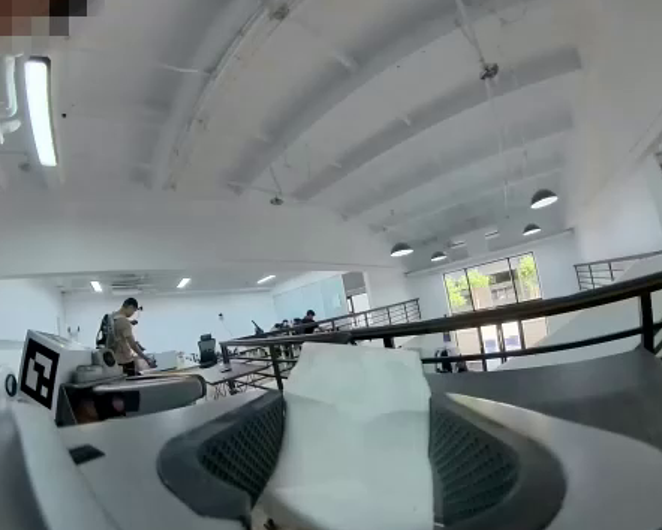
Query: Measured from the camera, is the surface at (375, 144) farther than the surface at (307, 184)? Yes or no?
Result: No.
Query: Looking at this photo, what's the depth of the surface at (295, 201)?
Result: 5.15 m.
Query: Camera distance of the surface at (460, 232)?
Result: 6.43 m.
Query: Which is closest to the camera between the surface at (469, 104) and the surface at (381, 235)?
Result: The surface at (469, 104).
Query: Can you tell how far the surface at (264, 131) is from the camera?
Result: 3.14 m.
